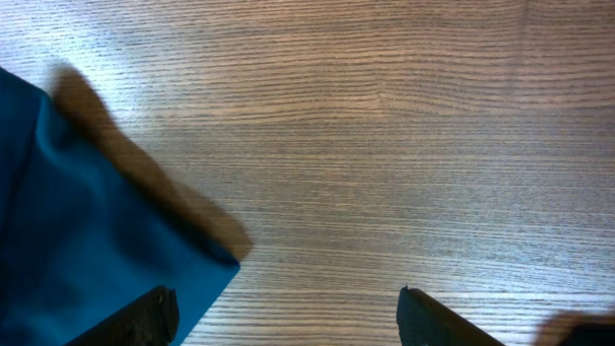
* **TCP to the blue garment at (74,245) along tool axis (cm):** 12
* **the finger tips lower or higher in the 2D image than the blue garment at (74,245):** lower
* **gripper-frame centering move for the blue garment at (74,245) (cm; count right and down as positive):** [-15, 7]
